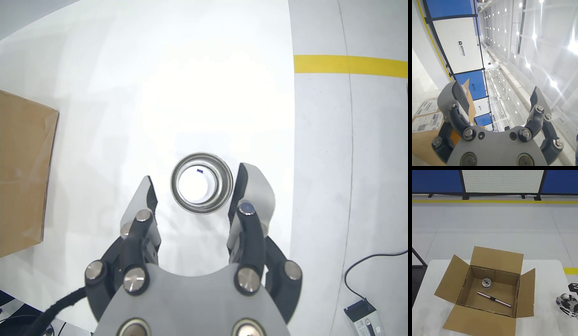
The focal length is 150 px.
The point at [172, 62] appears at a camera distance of 20 centimetres.
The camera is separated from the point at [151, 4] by 21 centimetres.
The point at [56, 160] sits 24 centimetres from the camera.
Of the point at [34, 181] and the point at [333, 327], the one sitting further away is the point at [333, 327].
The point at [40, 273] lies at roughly 25 centimetres from the camera.
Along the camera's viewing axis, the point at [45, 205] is 25 centimetres out.
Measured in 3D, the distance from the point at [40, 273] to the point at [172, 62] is 42 centimetres.
